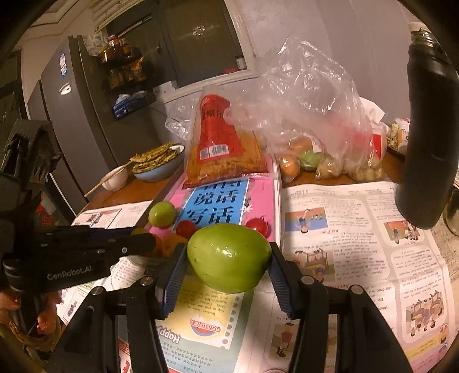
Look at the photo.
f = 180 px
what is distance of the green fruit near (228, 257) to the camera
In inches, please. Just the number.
3.5
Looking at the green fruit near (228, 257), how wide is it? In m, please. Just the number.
0.049
